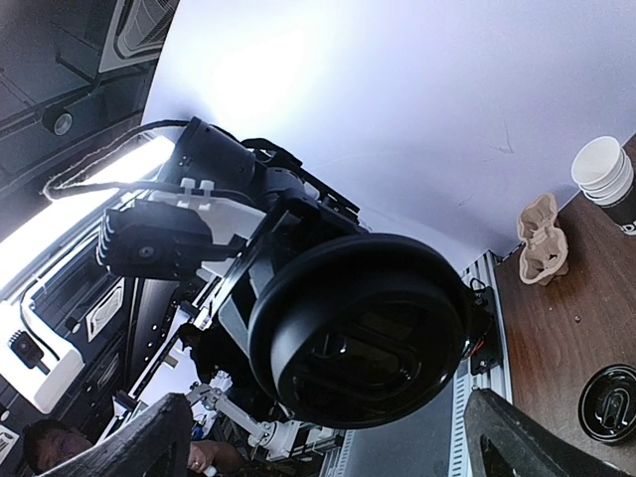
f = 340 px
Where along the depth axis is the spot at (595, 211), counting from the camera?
47.0 cm
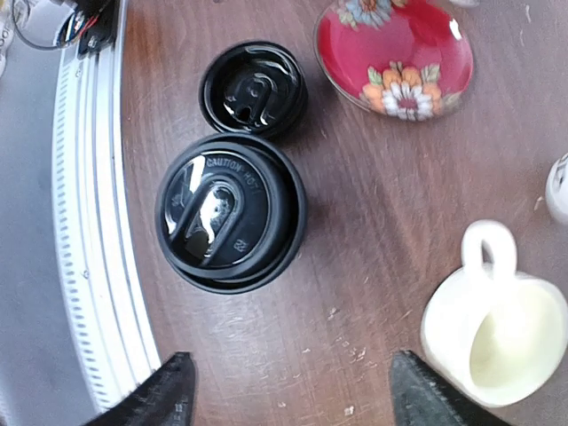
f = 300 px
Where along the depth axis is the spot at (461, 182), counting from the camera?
24.0 cm
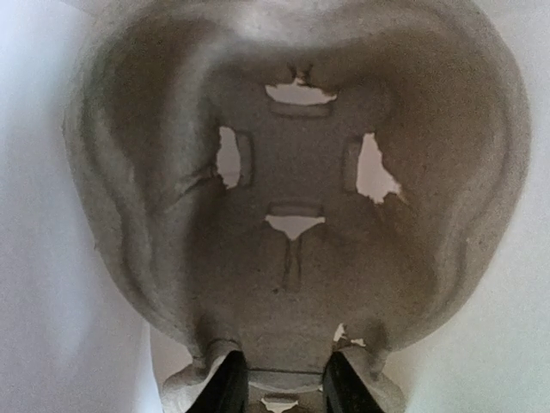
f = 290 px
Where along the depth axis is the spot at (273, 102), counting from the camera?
7.4 cm
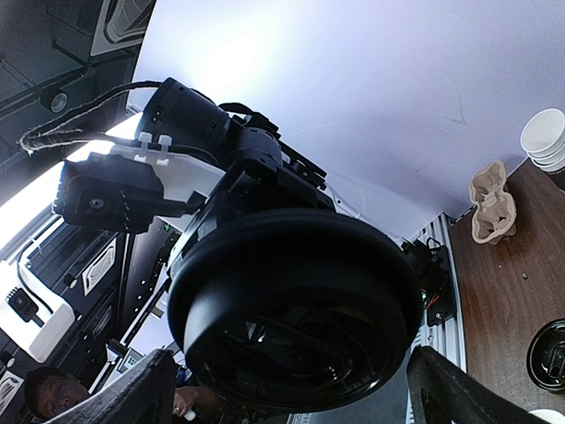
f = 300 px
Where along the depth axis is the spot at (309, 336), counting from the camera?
8.0 cm
